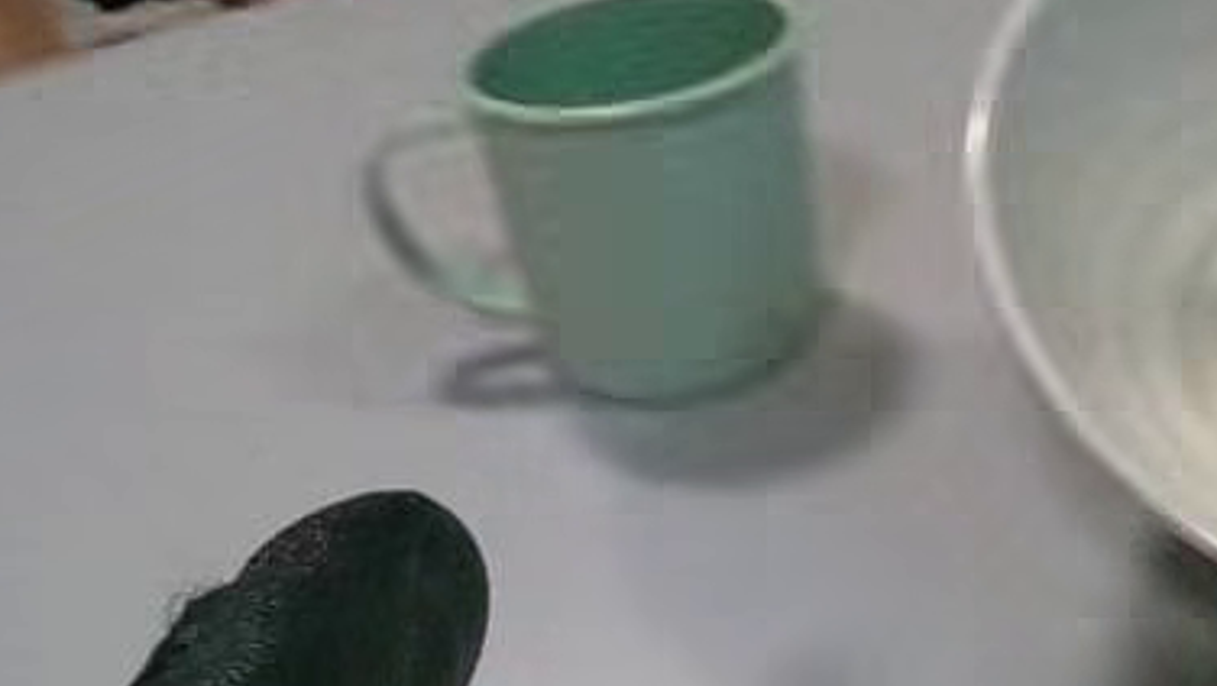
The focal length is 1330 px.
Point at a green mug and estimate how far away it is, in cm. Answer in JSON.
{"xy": [636, 176], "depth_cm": 27.8}
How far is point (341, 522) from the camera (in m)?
0.087
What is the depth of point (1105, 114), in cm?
23.7
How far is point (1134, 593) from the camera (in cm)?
25.6
